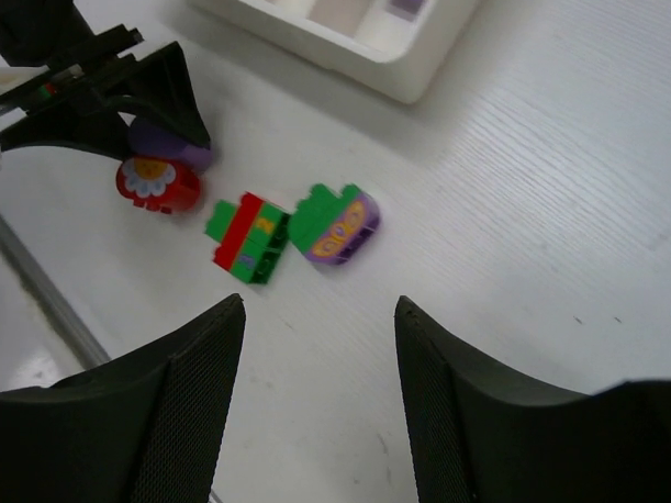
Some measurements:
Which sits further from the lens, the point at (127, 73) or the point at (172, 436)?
point at (127, 73)
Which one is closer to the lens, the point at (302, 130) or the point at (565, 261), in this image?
point at (565, 261)
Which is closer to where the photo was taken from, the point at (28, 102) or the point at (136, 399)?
point at (136, 399)
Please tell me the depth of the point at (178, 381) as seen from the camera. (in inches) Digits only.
3.5
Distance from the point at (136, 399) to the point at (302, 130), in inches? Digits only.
12.6
